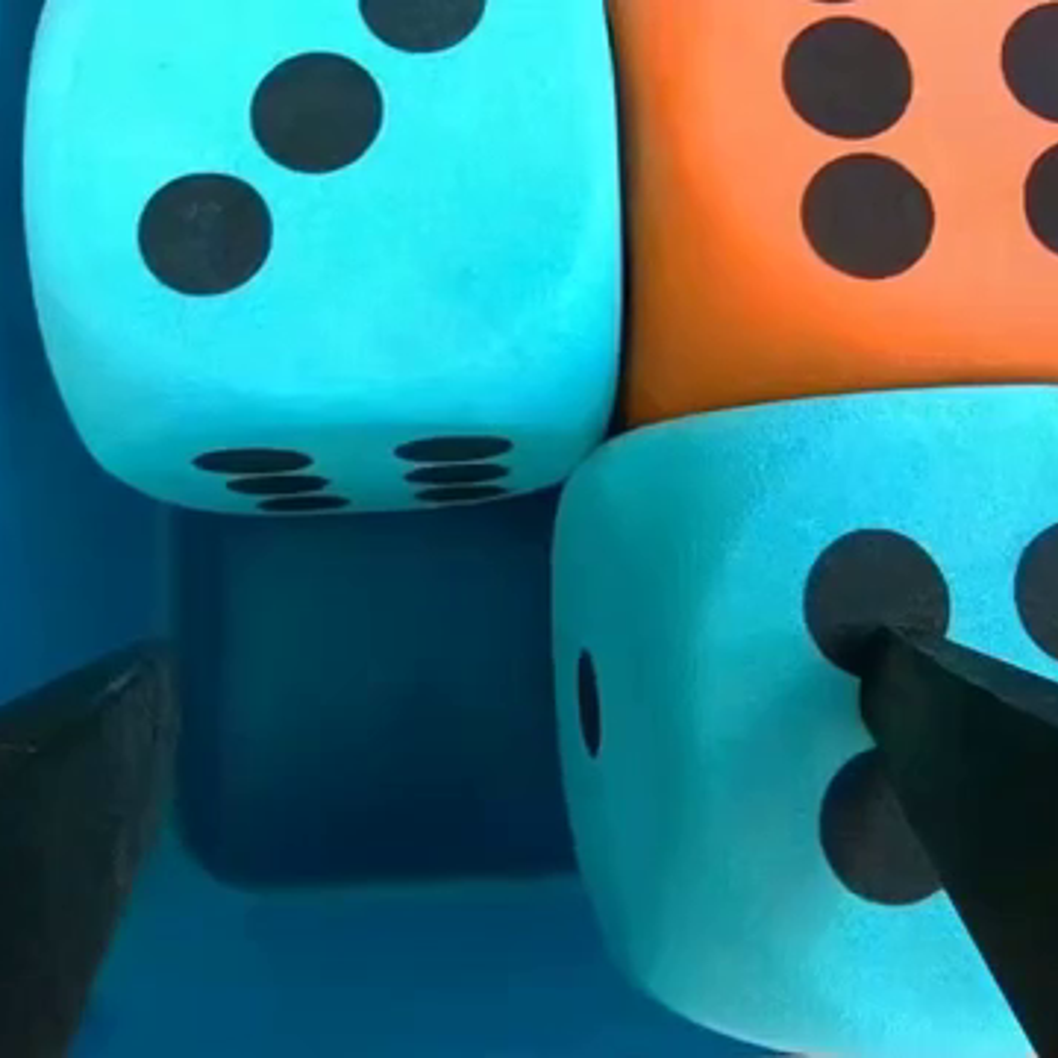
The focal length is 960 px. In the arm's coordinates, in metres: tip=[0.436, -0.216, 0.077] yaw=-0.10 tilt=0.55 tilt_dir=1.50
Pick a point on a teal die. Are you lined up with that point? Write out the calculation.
Teal die: pixel (742, 750)
Spot straight below the gripper: (520, 694)
Offset right in the image ≈ 0.022 m
Offset up in the image ≈ -0.007 m
Image right, in the arm's axes = (cos(yaw), sin(yaw)) = (cos(-0.10), sin(-0.10)) = (0.995, -0.100)
Image up, in the arm's axes = (-sin(yaw), cos(yaw)) = (0.100, 0.995)
Move = offset right × image right + offset up × image up = 0.022 × (0.995, -0.100) + (-0.007) × (0.100, 0.995) = (0.021, -0.009) m
New position = tip + move = (0.436, -0.216) + (0.021, -0.009) = (0.457, -0.225) m
Length of the move = √(0.021² + (-0.009)²) = 0.023 m
Lined up (within 0.02 m)? 0.023 ≥ 0.02, so no
